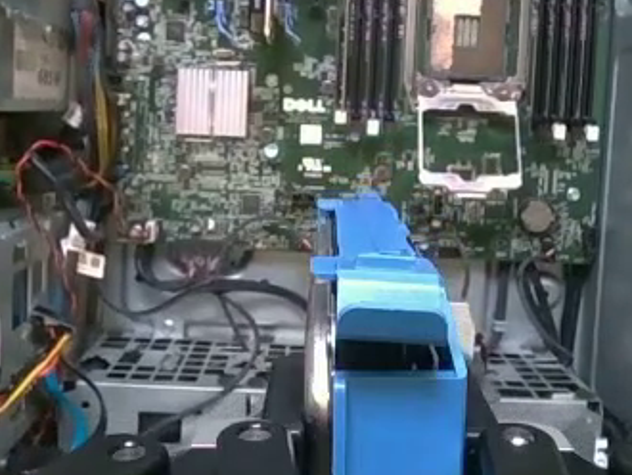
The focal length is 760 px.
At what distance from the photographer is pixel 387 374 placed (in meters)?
0.123

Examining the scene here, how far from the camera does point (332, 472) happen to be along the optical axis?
5.01 inches

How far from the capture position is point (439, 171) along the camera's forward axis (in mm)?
480

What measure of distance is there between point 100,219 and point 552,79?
0.290m

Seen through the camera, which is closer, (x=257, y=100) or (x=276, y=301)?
(x=257, y=100)

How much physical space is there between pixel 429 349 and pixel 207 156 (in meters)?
0.366

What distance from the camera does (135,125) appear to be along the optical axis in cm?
47.2

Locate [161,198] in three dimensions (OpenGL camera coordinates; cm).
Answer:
(-9.8, 2.5, -48.0)

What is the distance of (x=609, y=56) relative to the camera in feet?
1.531

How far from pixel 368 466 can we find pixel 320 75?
0.371 metres

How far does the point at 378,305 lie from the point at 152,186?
375mm

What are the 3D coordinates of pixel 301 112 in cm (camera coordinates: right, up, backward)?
(-0.9, 7.9, -47.2)

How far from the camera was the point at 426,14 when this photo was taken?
46.2 centimetres

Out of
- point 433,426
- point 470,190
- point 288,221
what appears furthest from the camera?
point 288,221

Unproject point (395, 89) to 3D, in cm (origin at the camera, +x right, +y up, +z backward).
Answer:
(4.9, 9.2, -46.5)

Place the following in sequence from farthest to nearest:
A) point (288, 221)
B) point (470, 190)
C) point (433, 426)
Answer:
point (288, 221) → point (470, 190) → point (433, 426)

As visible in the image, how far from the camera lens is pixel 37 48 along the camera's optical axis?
38.6 cm

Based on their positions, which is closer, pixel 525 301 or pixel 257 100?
pixel 257 100

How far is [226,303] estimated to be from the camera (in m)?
0.493

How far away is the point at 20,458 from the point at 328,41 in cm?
29.0

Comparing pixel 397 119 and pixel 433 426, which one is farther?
pixel 397 119

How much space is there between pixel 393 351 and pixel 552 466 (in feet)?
0.098

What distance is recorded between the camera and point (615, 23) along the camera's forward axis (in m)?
0.462
